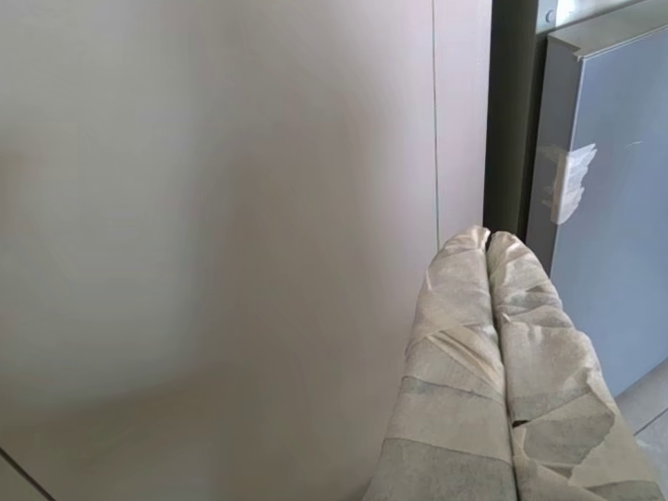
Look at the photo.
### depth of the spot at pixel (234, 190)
52.2 cm

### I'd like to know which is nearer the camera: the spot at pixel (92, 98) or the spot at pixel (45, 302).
the spot at pixel (92, 98)

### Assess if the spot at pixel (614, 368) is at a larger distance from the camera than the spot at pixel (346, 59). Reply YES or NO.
YES

